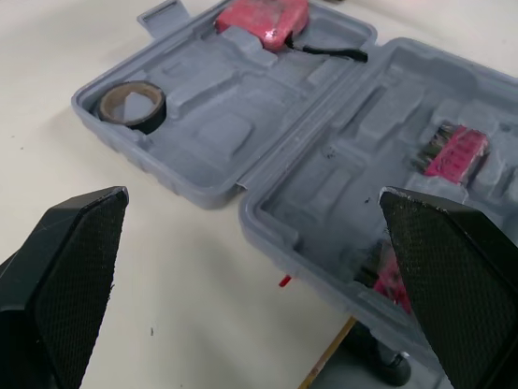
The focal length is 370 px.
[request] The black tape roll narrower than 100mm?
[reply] Yep.
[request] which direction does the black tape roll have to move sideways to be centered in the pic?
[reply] right
